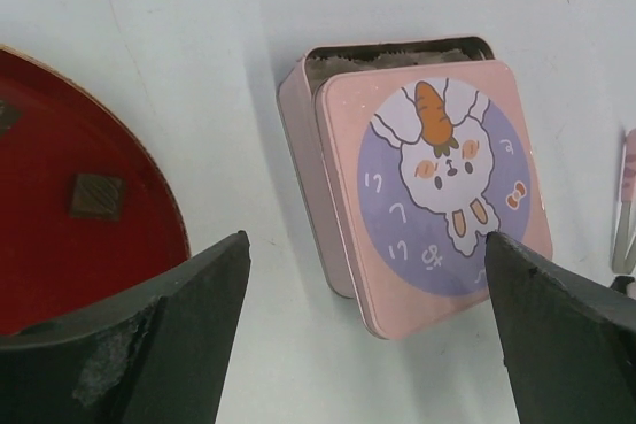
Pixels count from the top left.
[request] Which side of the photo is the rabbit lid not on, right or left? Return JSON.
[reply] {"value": "left"}
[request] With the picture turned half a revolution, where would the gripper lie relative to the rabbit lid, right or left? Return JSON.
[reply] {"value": "right"}
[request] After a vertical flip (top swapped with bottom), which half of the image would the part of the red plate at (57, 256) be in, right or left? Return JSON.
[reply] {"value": "left"}
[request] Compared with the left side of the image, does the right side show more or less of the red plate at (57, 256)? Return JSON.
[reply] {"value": "less"}
